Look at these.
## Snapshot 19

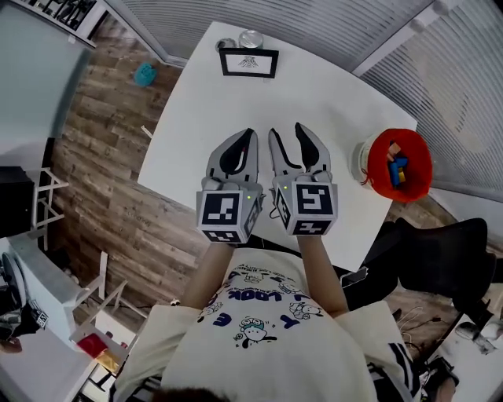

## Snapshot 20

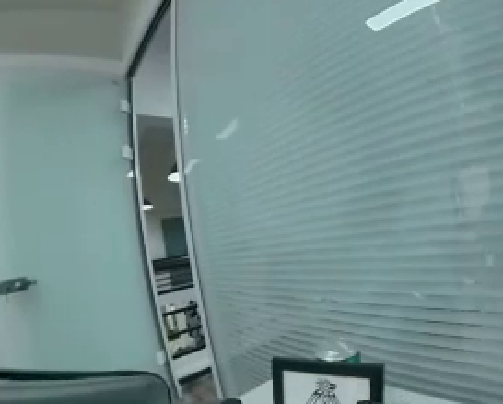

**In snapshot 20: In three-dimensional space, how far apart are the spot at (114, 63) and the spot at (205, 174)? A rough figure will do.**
Somewhere around 5 feet.

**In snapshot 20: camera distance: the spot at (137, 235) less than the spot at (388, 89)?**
No

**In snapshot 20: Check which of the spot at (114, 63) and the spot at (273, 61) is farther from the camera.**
The spot at (114, 63) is deeper.

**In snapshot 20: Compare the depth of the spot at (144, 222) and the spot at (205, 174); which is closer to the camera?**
Pretty sure it's the spot at (205, 174).

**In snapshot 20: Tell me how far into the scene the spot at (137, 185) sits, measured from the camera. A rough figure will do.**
6 feet, roughly.

